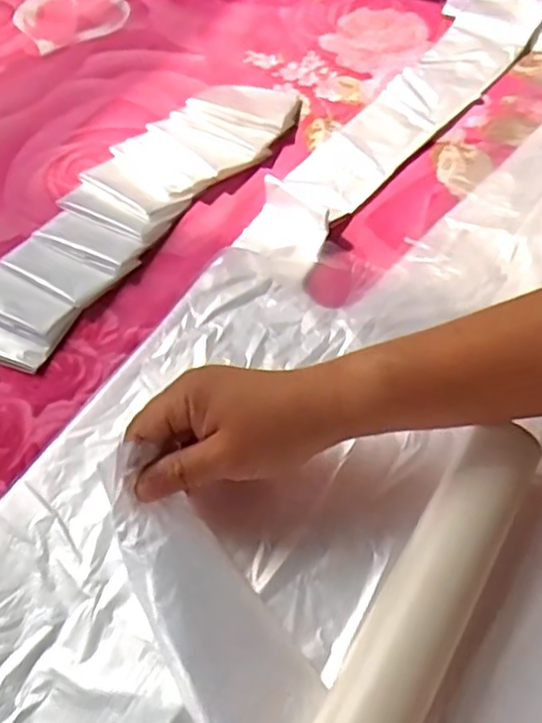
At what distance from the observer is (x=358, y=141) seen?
548 millimetres

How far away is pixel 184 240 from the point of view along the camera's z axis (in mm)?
495

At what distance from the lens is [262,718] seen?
0.307 m

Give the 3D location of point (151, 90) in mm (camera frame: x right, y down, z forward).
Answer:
(-106, -239, 592)

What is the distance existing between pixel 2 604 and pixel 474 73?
548 millimetres

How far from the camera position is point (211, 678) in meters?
0.311

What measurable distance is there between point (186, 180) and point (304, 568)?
30.0 centimetres

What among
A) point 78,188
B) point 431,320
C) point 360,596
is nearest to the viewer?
point 360,596

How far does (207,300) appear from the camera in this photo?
0.456 metres

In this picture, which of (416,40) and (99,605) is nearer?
(99,605)

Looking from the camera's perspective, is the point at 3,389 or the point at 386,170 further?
the point at 386,170

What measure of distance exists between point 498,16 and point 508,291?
1.036 ft

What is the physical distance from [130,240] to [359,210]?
0.558ft

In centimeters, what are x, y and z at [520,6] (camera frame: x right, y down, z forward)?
(22.4, -32.0, 62.2)

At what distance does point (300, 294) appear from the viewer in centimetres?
45.4

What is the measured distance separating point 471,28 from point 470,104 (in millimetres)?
103

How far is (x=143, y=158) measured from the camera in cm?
51.9

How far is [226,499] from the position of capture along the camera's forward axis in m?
0.361

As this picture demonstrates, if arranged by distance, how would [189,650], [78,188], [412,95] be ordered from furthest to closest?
1. [412,95]
2. [78,188]
3. [189,650]

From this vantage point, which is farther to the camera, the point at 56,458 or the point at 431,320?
the point at 431,320

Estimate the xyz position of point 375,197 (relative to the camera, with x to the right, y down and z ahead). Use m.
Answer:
(0.078, -0.123, 0.516)

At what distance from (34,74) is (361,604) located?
1.766 feet

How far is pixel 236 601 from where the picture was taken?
33.2 centimetres
